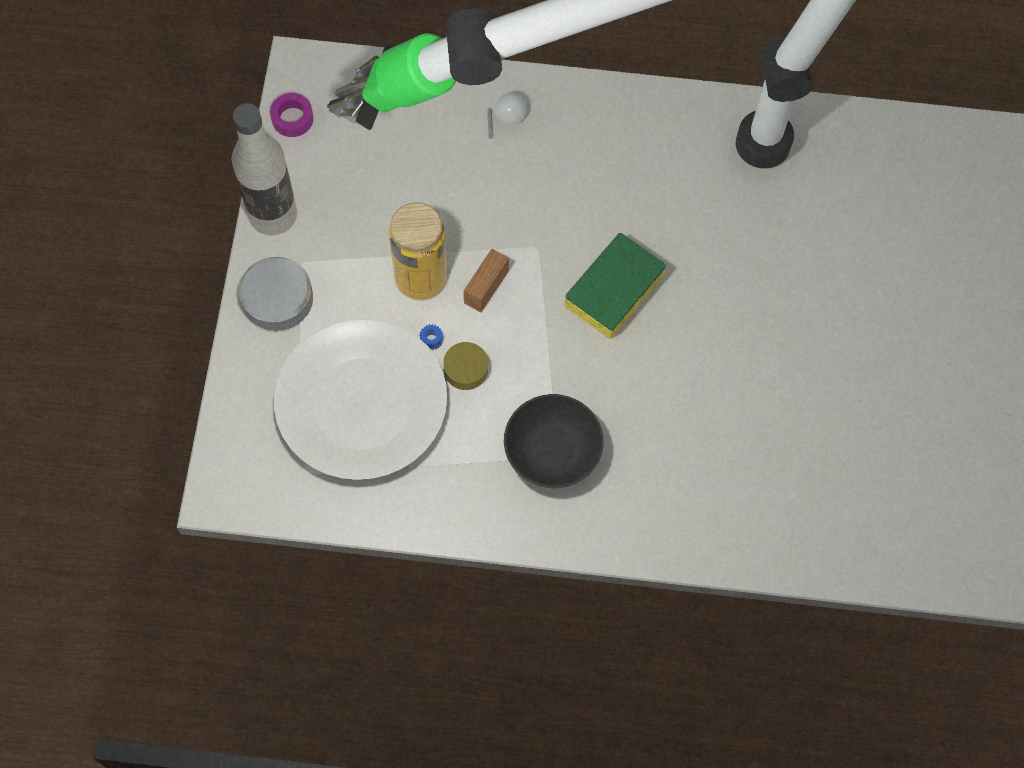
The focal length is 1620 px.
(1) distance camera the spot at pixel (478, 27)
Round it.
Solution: Around 5 ft.
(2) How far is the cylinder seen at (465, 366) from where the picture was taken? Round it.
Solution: Around 6 ft.
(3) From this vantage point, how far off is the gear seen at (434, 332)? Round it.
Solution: Around 6 ft.
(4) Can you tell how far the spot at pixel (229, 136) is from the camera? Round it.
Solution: Around 10 ft.
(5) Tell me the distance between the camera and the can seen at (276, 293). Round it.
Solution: Around 6 ft.
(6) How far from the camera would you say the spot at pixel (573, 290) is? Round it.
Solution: Around 6 ft.
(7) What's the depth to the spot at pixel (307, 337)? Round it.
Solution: Around 6 ft.
